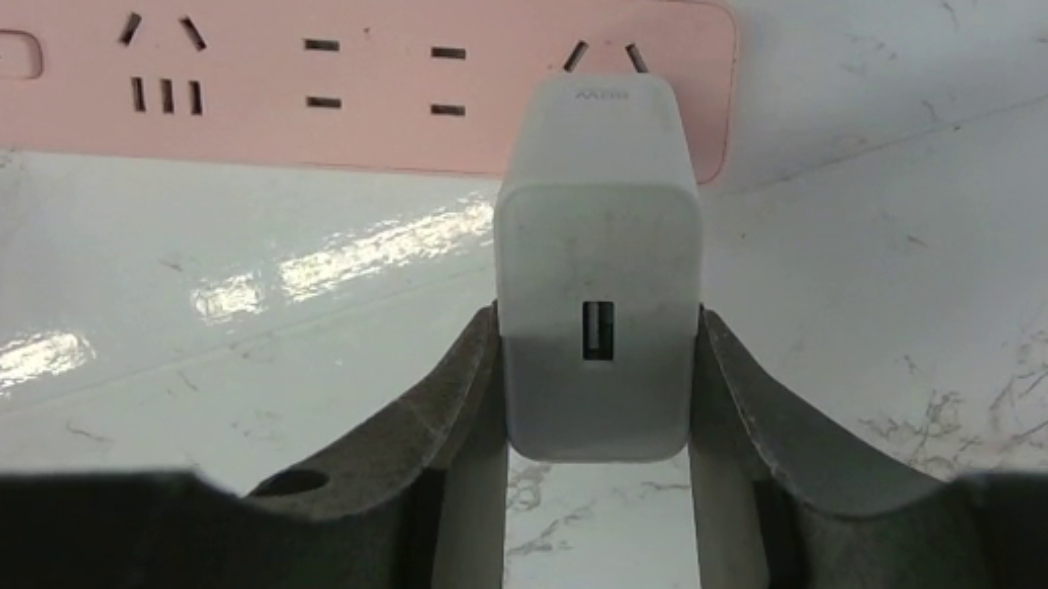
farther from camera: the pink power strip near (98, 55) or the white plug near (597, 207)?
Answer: The pink power strip
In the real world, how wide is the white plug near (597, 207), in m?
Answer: ~0.031 m
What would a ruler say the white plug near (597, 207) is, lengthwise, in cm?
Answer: ~7.4 cm
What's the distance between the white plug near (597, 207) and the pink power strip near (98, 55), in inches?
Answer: ~5.1 in
